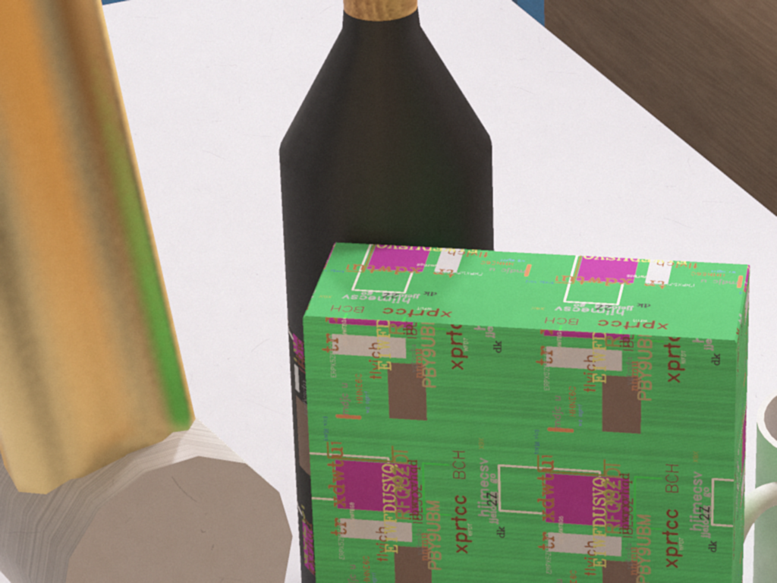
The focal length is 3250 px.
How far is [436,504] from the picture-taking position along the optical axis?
1282 mm

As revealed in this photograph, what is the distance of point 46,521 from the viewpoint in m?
1.15

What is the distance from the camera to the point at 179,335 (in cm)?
169.0

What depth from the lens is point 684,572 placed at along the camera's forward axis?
50.25 inches

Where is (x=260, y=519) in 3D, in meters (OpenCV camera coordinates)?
(-0.046, 0.082, 1.165)

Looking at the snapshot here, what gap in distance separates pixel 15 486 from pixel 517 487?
21.3 cm

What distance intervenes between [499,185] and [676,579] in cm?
58.5

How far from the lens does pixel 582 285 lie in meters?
1.27

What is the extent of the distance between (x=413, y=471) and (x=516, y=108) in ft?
2.22

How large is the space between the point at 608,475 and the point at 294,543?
0.28 metres

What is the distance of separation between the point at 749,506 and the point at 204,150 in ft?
2.01

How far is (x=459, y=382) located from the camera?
1254 millimetres

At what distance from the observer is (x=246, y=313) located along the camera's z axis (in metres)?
1.71

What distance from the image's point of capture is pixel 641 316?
48.97 inches

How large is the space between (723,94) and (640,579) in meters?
0.77

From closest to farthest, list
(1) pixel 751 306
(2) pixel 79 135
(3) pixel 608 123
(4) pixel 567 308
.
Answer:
(2) pixel 79 135, (4) pixel 567 308, (1) pixel 751 306, (3) pixel 608 123

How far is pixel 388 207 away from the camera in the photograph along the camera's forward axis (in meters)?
1.30

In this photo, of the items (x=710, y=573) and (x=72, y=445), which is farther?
(x=710, y=573)

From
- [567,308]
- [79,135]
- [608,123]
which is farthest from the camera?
[608,123]

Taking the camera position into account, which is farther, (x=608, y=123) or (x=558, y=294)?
(x=608, y=123)

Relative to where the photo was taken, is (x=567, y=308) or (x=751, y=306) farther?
(x=751, y=306)

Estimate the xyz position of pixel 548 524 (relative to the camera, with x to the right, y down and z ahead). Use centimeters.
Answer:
(6.3, 9.1, 127.7)

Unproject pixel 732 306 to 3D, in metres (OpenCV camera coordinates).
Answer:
(0.132, 0.006, 1.249)
